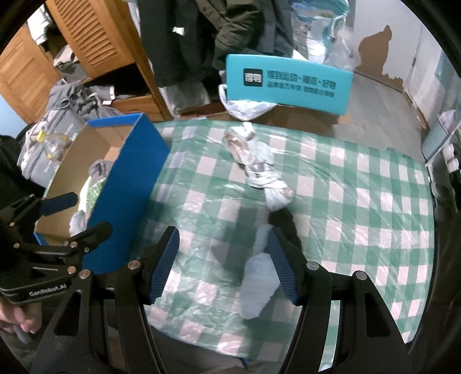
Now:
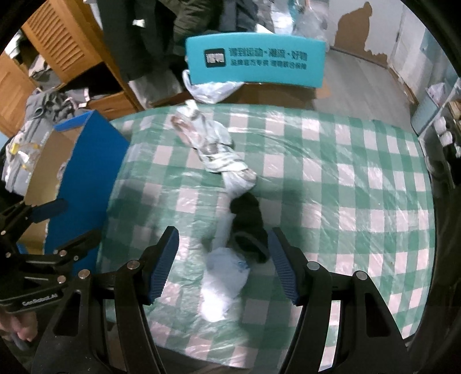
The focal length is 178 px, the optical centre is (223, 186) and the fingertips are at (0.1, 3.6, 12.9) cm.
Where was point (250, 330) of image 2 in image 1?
[278, 328]
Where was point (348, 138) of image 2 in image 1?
[367, 166]
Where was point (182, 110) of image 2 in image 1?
[238, 129]
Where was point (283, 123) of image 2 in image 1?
[315, 149]
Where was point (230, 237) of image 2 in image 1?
[266, 245]
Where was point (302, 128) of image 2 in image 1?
[330, 155]
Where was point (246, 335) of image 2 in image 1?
[273, 332]
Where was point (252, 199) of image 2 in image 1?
[287, 213]
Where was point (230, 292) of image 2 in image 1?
[267, 294]
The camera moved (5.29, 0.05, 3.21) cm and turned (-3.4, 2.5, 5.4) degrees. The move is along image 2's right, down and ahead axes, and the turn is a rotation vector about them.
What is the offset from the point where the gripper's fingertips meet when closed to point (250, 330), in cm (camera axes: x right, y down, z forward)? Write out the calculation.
In image 1: (278, 328)
Lens distortion: too large to triangulate
Depth ≈ 16.8 cm
Right of the camera ≈ 3.5 cm
Down from the camera ≈ 18.3 cm
From the fingertips = (right, down, depth) - fingertips = (3.5, 18.3, 16.8) - (0.1, 3.6, 12.9) = (3.4, 14.7, 3.9) cm
Between the fingers? no
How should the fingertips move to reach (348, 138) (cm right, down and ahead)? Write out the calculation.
In image 1: (367, 166)
Lens distortion: too large to triangulate
Depth ≈ 23.4 cm
Right of the camera ≈ 20.7 cm
Down from the camera ≈ -7.9 cm
From the fingertips = (right, down, depth) - fingertips = (20.7, -7.9, 23.4) - (0.1, 3.6, 12.9) = (20.6, -11.5, 10.5) cm
Between the fingers? no
